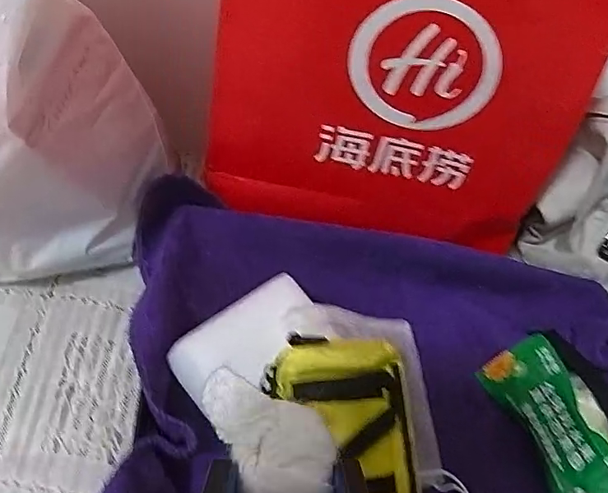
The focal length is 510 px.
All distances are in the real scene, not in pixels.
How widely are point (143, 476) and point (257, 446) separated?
0.354 ft

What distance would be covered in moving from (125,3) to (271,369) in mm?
285

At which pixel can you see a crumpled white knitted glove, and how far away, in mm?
[284,467], 105 mm

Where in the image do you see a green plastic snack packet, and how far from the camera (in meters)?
[563,426], 0.267 meters

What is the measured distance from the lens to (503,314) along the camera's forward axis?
1.157 ft

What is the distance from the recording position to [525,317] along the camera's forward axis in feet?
1.162

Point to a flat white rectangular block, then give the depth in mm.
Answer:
(234, 335), 243 mm

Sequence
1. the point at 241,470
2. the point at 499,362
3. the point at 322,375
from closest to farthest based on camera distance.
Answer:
1. the point at 241,470
2. the point at 322,375
3. the point at 499,362

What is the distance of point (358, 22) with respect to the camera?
249 millimetres

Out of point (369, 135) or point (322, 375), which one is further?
point (369, 135)

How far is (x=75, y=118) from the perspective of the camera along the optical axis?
225 millimetres

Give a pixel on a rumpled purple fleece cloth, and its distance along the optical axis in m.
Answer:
(457, 302), 0.349 m

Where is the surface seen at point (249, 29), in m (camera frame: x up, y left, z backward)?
(0.118, 0.027, -0.254)

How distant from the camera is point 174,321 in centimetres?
26.1

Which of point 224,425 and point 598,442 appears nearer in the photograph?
point 224,425

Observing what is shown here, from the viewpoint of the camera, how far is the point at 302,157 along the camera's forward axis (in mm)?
311

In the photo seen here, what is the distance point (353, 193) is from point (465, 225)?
0.083 meters

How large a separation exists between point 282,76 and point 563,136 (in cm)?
18.0

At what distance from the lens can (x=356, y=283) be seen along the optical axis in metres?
0.334

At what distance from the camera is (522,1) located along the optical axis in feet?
0.770

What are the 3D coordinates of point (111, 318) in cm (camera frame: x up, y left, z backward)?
(-4.0, 11.5, -28.6)
